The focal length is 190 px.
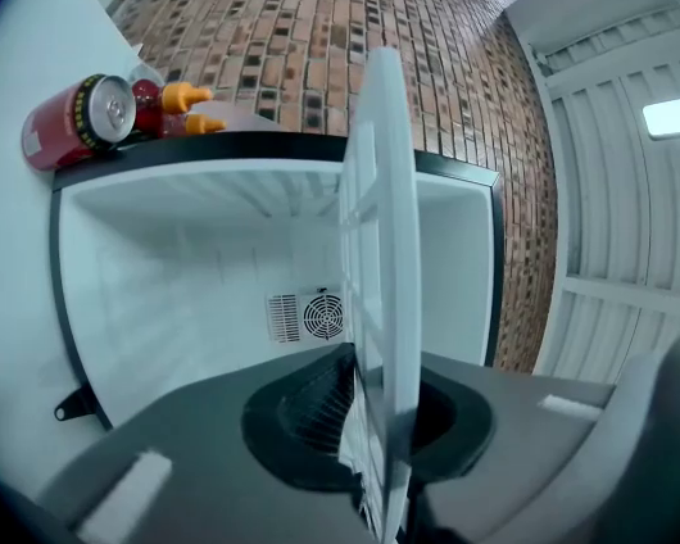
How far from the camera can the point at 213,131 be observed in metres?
0.177

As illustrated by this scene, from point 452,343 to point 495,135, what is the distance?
2.913 feet

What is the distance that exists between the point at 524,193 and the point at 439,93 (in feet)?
2.017

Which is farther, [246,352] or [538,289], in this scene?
[538,289]

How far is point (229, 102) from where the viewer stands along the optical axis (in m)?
0.351

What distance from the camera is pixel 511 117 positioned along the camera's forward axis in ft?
1.756

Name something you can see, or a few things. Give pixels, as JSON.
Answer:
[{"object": "red can", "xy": [78, 121]}, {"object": "shelf", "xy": [380, 254]}]

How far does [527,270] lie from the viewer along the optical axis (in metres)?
0.704

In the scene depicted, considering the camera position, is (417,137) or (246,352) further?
(417,137)

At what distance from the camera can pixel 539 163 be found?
62.5 centimetres

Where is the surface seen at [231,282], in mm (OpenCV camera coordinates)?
(-182, 21, 312)

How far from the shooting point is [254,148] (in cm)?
10.9

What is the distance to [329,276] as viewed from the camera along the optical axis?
0.343 m

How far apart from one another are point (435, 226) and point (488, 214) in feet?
0.234

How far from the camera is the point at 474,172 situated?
149 millimetres

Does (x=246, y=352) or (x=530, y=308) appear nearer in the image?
(x=246, y=352)

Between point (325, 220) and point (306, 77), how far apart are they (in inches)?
17.28

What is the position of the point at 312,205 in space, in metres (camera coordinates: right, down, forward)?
(-0.036, -0.083, 0.235)
